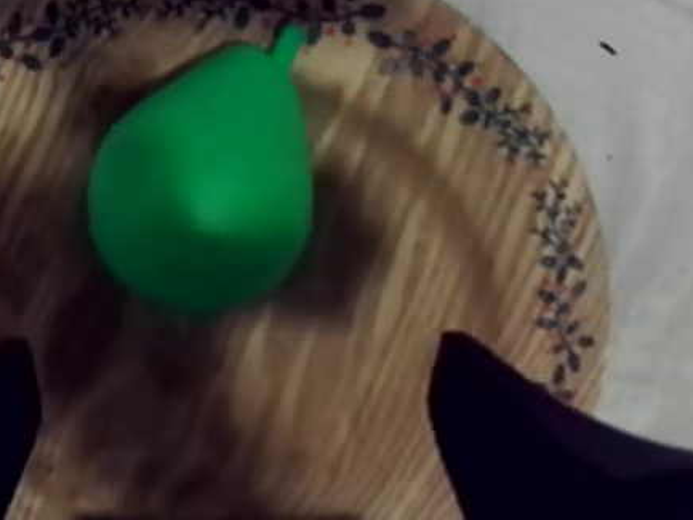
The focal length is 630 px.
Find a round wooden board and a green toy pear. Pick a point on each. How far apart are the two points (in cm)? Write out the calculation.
Round wooden board: at (250, 418), depth ≈ 22.6 cm
Green toy pear: at (202, 173), depth ≈ 16.2 cm
Difference across the image ≈ 8.7 cm
Depth difference = 22.6 − 16.2 = 6.4 cm
Distance = √(difference across the image² + depth difference²) = √(8.7² + 6.4²) = 10.8 cm
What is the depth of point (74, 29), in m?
0.19
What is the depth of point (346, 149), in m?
0.21
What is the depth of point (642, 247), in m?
0.23
